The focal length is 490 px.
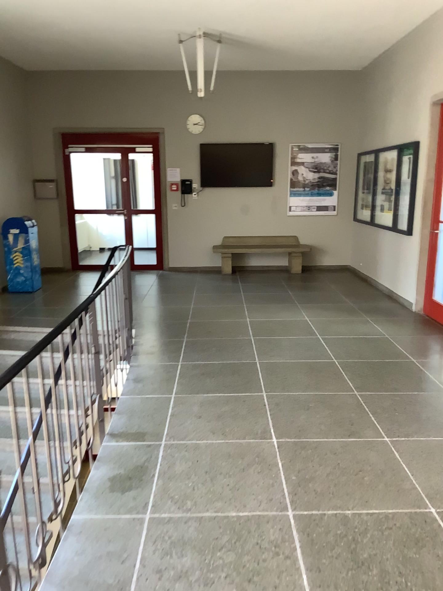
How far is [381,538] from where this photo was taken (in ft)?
7.15

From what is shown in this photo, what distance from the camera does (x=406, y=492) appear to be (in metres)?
2.49

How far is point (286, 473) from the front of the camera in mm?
2672

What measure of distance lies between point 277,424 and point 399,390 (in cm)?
109

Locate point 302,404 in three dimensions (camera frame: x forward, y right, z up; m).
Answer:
(3.49, 0.58, -0.82)

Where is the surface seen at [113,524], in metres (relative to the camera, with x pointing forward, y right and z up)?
(2.29, -0.50, -1.10)

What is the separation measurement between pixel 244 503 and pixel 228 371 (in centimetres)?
175

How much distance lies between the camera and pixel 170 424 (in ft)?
10.7

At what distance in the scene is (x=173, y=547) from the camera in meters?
2.14

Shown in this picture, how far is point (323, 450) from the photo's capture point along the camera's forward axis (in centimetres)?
288

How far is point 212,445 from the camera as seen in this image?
2.97 metres

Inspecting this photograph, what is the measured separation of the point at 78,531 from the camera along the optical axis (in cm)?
224

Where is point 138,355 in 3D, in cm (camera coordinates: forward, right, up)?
(455, -76, -62)

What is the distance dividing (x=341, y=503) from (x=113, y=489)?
117 centimetres

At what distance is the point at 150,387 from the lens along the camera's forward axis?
384cm
